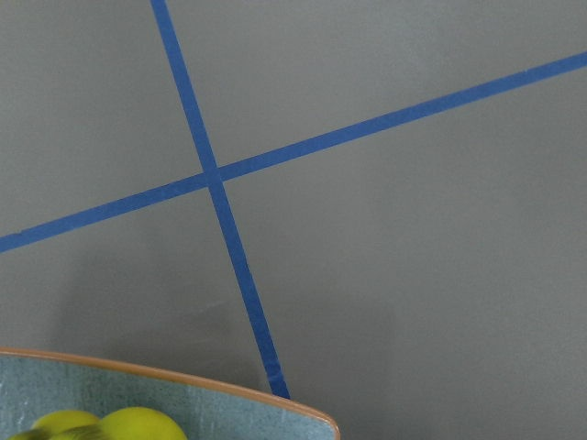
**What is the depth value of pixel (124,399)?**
23 cm

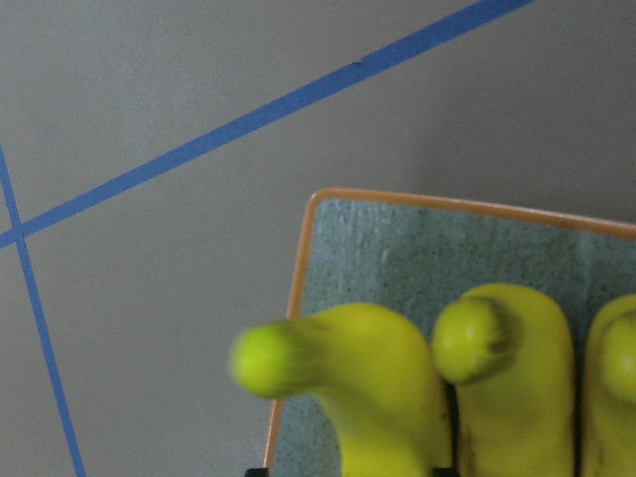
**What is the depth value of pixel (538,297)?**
13 cm

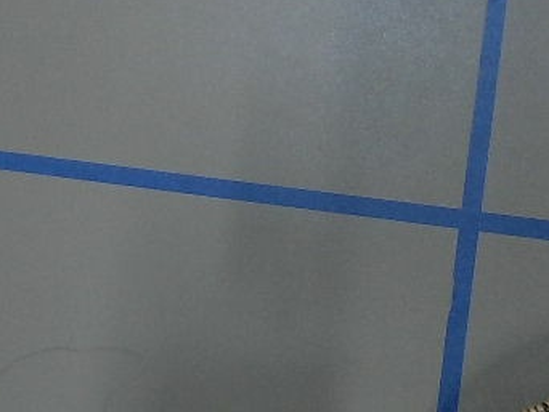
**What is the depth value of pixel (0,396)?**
38 cm

